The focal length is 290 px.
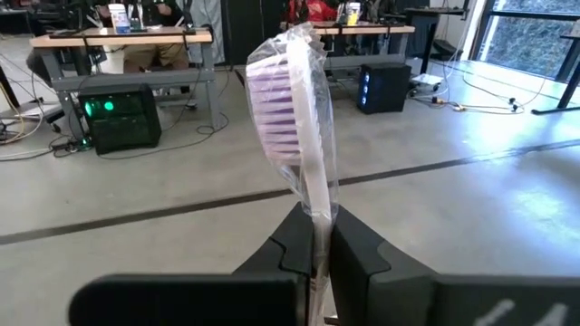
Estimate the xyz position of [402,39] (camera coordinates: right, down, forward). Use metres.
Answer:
(1.190, -1.322, 3.099)

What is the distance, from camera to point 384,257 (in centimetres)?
6.5

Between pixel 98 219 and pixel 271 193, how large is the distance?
1.013 metres

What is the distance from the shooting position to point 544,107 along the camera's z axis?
3.299 metres

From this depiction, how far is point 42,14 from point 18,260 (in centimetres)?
190.2

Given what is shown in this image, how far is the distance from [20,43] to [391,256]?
13.169 ft

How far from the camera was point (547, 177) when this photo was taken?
7.051 ft

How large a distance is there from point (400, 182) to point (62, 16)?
2.851 m

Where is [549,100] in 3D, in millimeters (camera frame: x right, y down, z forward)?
(3088, -767, 3485)

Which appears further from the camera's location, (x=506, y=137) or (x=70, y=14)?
(x=506, y=137)

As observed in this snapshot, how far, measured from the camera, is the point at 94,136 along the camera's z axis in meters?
2.295

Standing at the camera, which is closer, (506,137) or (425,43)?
(506,137)

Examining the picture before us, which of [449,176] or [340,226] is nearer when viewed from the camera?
[340,226]

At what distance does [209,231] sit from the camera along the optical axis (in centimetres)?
161.2

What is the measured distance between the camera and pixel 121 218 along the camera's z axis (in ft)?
5.529

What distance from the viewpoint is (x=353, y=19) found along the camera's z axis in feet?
9.635

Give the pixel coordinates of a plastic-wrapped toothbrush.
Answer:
(292, 109)

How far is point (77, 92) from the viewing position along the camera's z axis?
2.237 meters
